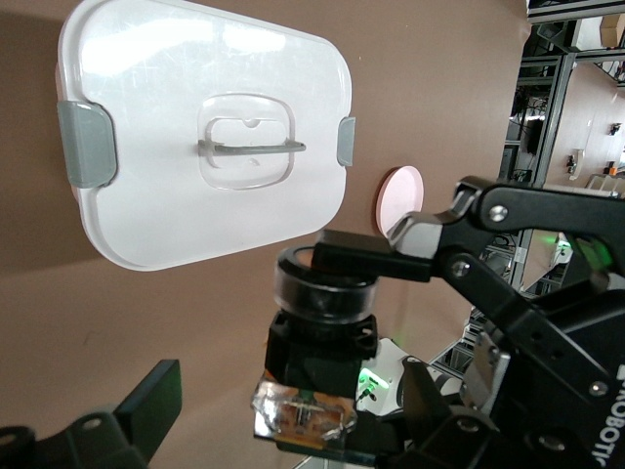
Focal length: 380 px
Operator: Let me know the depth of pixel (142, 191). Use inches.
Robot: 13.1 in.
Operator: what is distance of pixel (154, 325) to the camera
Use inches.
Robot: 21.4 in.
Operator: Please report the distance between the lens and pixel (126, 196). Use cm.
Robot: 32.3 cm.
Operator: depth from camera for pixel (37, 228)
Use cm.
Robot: 41.2 cm.
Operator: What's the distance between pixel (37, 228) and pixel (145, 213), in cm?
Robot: 16.9 cm.
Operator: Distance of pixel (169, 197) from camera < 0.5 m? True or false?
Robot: True.
